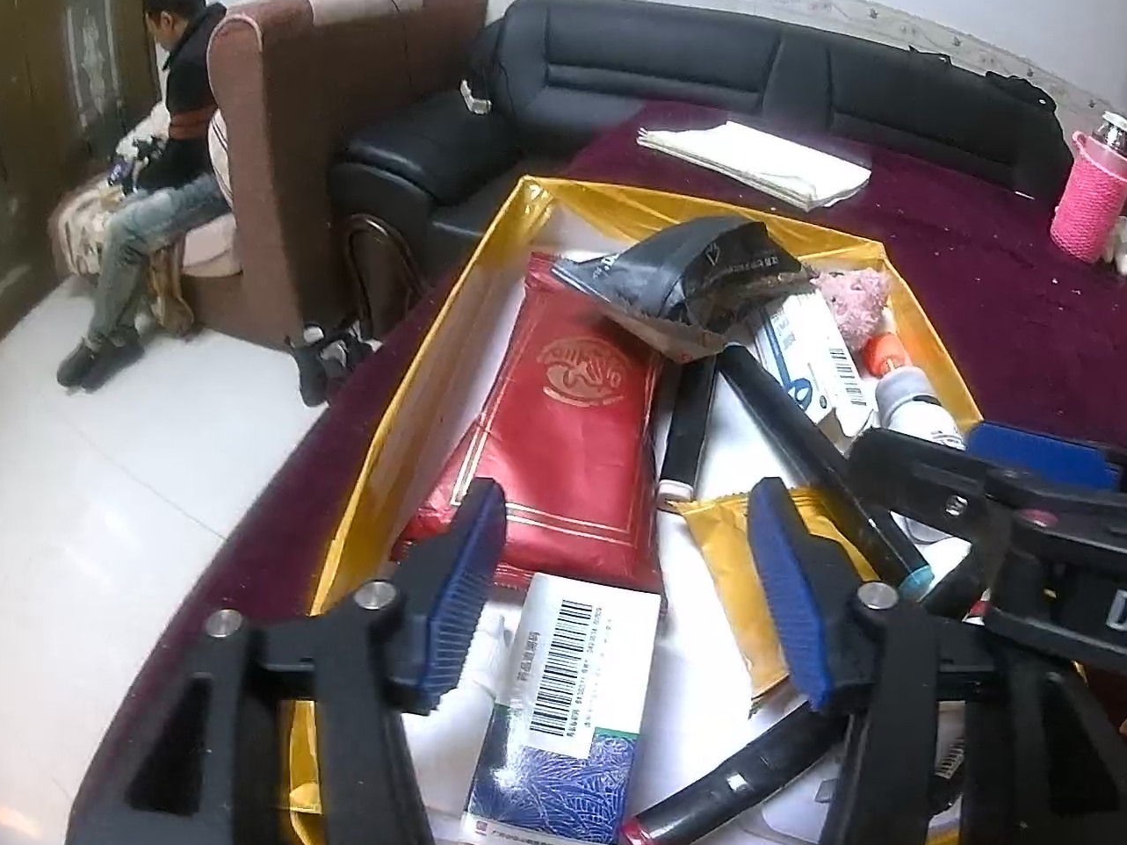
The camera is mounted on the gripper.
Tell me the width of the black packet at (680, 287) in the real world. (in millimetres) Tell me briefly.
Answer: About 56 millimeters across.
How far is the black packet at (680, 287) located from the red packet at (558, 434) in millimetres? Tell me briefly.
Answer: ~72 millimeters
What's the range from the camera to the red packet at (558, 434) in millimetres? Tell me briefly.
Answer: 180 millimeters.
